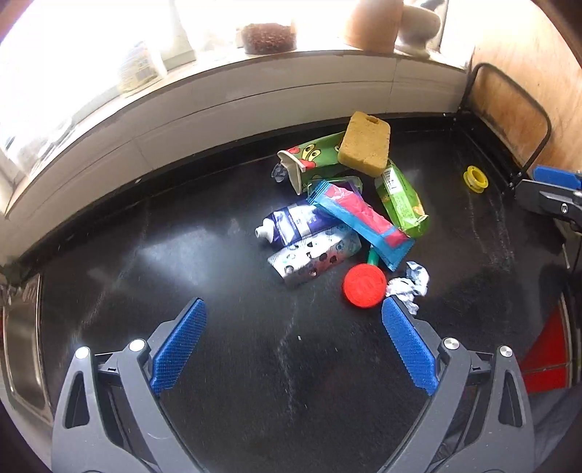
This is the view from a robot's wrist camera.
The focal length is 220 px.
At what distance from the camera does the spot at pixel (288, 147) appear (inches)? Just the number.
14.2

Checking: how far is the wad from my camera right now (inches)? Just the number.
8.8

